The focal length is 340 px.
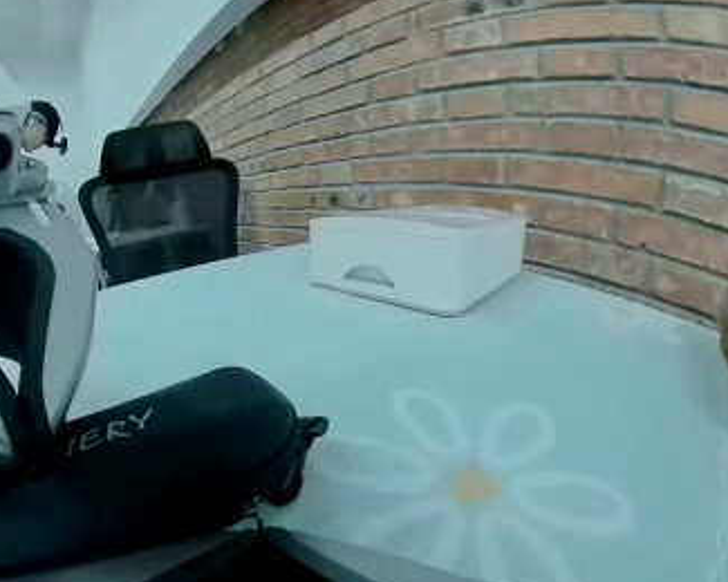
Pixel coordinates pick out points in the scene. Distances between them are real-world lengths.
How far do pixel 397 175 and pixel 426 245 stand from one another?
448 mm

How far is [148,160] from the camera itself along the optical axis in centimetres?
91.9

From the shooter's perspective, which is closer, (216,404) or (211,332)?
(216,404)

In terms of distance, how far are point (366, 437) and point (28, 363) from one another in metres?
0.166

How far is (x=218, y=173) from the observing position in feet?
3.389

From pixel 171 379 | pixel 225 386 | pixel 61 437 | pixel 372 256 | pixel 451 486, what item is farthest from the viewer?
pixel 372 256

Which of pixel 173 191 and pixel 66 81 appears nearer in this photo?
pixel 173 191

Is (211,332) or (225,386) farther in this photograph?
(211,332)

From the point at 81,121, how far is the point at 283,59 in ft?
9.313

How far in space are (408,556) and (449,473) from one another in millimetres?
53

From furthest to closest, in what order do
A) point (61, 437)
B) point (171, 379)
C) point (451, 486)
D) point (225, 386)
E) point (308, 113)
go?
point (308, 113) → point (171, 379) → point (451, 486) → point (225, 386) → point (61, 437)

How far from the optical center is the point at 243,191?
3.942 feet

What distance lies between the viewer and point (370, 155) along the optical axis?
782mm

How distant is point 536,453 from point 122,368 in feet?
1.032

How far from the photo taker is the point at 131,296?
434 mm

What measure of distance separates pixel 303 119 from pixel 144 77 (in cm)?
113.2

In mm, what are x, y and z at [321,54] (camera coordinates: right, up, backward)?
(-75, 595, -805)

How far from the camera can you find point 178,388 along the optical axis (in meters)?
0.121

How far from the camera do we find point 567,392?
23.1cm

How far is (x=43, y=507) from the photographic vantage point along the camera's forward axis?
0.222 feet

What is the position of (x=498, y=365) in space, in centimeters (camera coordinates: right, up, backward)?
(10.5, -5.4, -26.3)

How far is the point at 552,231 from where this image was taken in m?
0.560

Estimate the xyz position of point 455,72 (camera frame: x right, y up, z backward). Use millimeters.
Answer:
(179, 394, -606)
